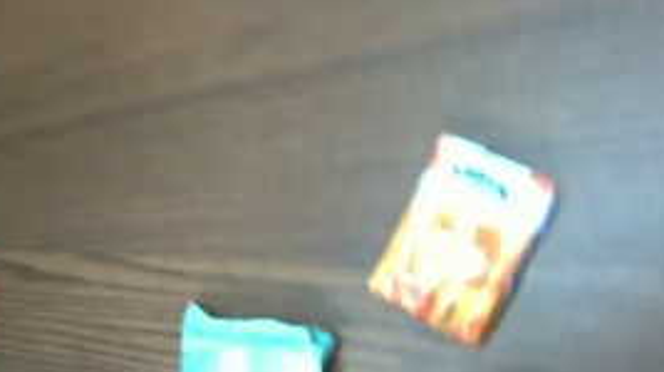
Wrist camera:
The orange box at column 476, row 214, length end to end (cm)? 7.6 cm
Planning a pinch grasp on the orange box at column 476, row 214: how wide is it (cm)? 5.0 cm
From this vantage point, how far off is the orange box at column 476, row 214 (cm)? 33.3 cm
